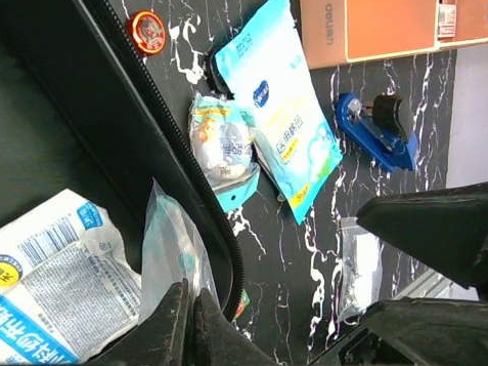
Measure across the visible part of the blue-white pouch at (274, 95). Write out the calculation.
Actual size ≈ 17.5 cm
Opposite edges: (249, 20), (311, 204)
Size in pixels = √((311 - 249)² + (204 - 20)²) = 194 px
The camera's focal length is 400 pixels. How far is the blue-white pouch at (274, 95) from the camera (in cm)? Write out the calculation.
Depth = focal length · actual size / size in pixels = 400 · 17.5 / 194 = 36.1 cm
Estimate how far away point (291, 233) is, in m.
0.39
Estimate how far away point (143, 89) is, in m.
0.17
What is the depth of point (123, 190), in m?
0.24
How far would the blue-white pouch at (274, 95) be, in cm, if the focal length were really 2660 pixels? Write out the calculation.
Depth = focal length · actual size / size in pixels = 2660 · 17.5 / 194 = 239.9 cm
